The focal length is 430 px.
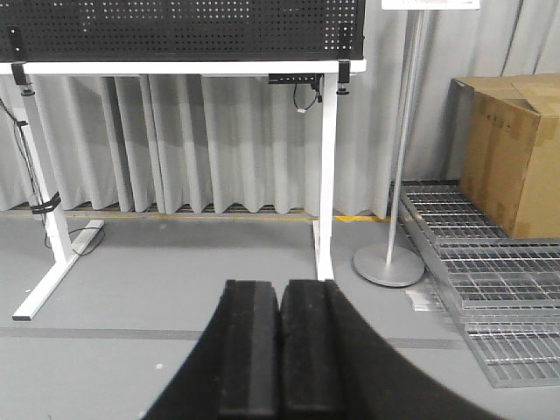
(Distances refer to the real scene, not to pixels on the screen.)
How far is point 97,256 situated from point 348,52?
134.7 cm

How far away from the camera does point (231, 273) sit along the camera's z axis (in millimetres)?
1727

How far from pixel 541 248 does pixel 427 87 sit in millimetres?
857

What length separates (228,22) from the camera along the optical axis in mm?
1158

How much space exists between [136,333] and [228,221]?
807 mm

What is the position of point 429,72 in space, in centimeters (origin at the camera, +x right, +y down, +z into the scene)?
(68.1, -56.3, 197.4)

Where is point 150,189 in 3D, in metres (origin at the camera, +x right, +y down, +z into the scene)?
(-0.636, -0.036, 2.159)

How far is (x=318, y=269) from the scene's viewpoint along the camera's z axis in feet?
5.670

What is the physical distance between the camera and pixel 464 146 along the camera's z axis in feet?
6.991

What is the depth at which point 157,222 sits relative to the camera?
83.83 inches

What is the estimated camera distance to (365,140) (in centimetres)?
198.6

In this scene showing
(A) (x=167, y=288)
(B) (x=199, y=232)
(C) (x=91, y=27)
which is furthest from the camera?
(B) (x=199, y=232)

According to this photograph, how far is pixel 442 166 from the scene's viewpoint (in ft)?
7.238

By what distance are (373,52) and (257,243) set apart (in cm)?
95.1

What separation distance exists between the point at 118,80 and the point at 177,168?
1.558 ft

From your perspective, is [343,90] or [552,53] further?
[552,53]

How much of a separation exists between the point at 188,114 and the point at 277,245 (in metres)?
0.711

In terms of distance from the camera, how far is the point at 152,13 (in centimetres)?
115.0

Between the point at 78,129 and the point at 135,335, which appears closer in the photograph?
the point at 135,335

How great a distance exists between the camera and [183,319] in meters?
1.483

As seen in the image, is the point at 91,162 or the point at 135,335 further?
the point at 91,162

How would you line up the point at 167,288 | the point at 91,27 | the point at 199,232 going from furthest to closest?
the point at 199,232 > the point at 167,288 > the point at 91,27

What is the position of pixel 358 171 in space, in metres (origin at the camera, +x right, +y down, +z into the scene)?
(0.375, -0.120, 2.042)
